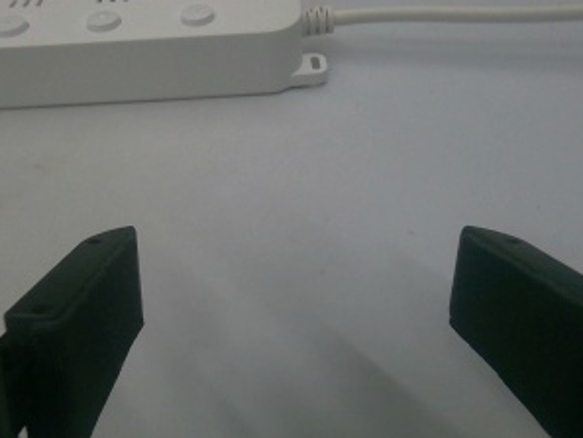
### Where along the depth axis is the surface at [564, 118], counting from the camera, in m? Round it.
0.20 metres, roughly.

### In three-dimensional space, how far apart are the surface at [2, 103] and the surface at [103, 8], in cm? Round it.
About 6 centimetres, straight-line.

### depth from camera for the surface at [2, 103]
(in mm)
Approximately 188 millimetres.

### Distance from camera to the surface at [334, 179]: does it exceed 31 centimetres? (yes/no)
No.

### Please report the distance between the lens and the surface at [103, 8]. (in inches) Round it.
Approximately 7 inches.

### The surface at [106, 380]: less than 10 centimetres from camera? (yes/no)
Yes.

